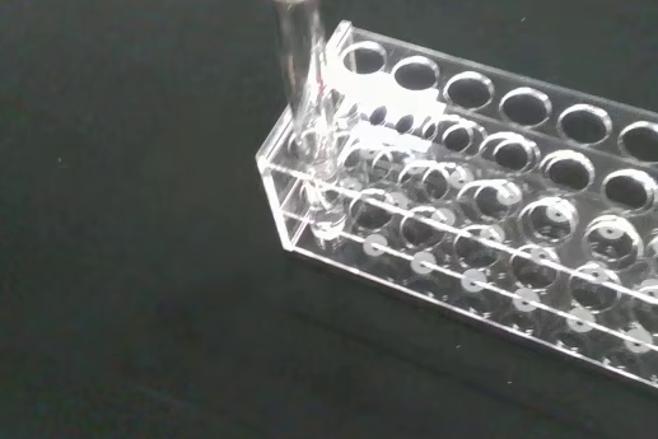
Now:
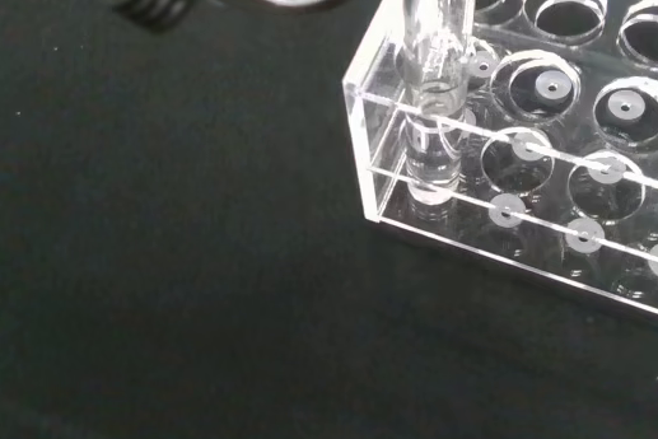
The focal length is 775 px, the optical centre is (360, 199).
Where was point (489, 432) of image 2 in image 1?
[348, 386]
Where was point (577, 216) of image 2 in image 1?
[419, 251]
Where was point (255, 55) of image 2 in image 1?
[220, 137]
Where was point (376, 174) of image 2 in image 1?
[286, 217]
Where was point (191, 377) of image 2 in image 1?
[158, 346]
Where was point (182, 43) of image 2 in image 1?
[172, 127]
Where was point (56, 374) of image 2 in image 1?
[69, 341]
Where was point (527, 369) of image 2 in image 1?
[378, 348]
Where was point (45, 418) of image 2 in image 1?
[60, 368]
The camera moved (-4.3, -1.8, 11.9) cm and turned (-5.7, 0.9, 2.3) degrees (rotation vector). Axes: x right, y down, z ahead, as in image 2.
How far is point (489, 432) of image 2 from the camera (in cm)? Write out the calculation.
Match in image 1: (348, 386)
Lens distortion: small
Without the rotation = (348, 386) rotated by (5.7, -0.9, -2.3) degrees = (342, 307)
Parallax in x = 342 - 489 = -147 px
Pixels from centre = 342 - 360 = -18 px
Depth = (focal length * move right - pixels from centre * move ahead) / parallax = (775 * (-4.3) - (-18) * 11.9) / (-147) = (-3332.5 - (-214.2)) / (-147) = -3118.3 / (-147) = 21.2 cm
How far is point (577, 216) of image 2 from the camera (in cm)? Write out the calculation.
Match in image 1: (419, 251)
Lens distortion: small
Without the rotation = (419, 251) rotated by (5.7, -0.9, -2.3) degrees = (407, 172)
Parallax in x = 407 - 577 = -170 px
Pixels from centre = 407 - 360 = 47 px
Depth = (focal length * move right - pixels from centre * move ahead) / parallax = (775 * (-4.3) - 47 * 11.9) / (-170) = (-3332.5 - 559.3) / (-170) = -3891.8 / (-170) = 22.9 cm
